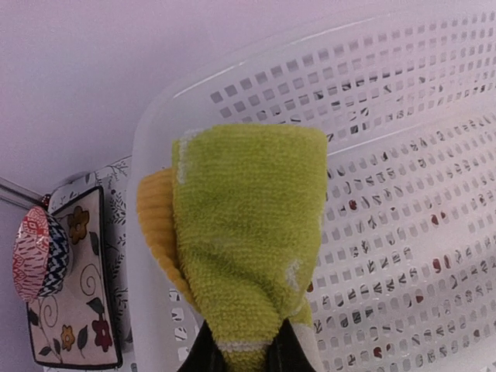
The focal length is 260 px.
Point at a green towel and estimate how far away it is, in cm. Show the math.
Location: (250, 182)
Endpoints: (178, 247), (318, 247)
Apparent size = 318 - 178 = 140 px
Real size ~ 4.3 cm
Depth = focal length * real size / apparent size = 260 * 4.3 / 140 = 8.0 cm
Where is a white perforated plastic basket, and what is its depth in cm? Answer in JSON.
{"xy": [397, 84], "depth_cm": 16.4}
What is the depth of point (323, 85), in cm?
16.5
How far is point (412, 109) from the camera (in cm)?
17.8
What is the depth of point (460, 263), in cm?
14.1
